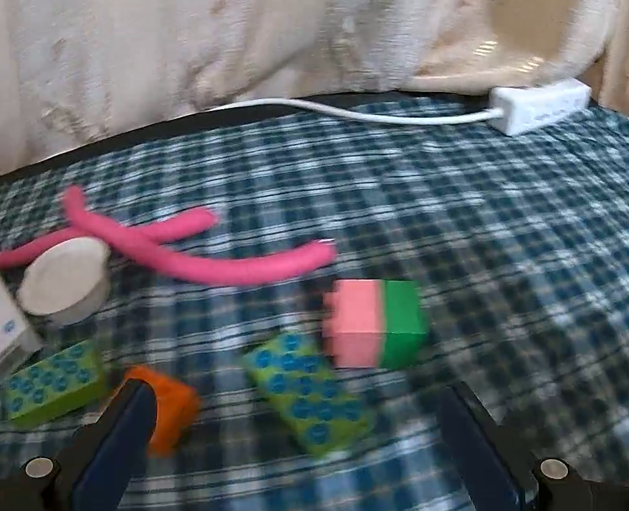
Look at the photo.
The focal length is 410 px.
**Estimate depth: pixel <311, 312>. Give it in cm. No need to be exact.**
22cm

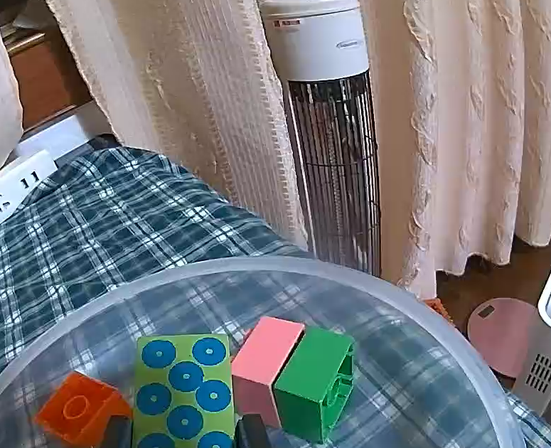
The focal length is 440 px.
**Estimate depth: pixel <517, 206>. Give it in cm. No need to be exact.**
107cm

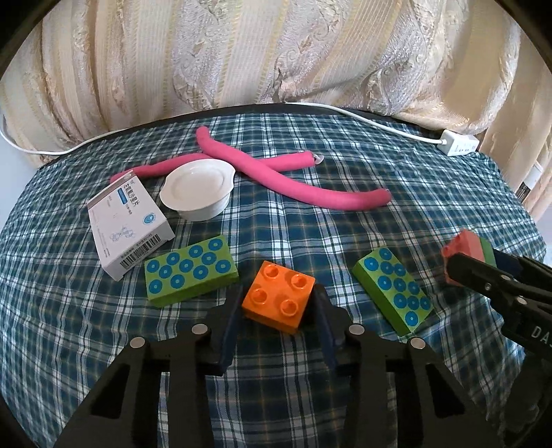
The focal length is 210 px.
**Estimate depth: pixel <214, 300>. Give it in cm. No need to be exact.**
12cm

